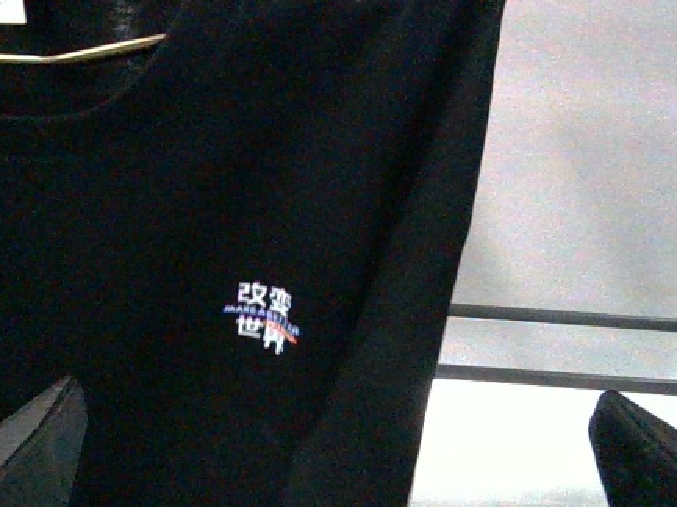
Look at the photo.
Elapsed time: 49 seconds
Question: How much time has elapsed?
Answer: 49 seconds

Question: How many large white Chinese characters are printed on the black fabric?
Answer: There are four large white Chinese characters.

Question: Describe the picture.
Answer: A black shirt with a small printed design of Chinese characters and English text hangs in front of a pale background with dark horizontal strips, with dark gripper fingers at the lower corners.

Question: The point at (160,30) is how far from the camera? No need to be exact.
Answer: 231mm

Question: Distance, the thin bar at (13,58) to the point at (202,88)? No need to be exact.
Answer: 73mm

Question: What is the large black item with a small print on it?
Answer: It is a black garment that looks like a T-shirt.

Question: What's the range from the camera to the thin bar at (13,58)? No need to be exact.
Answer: 227mm

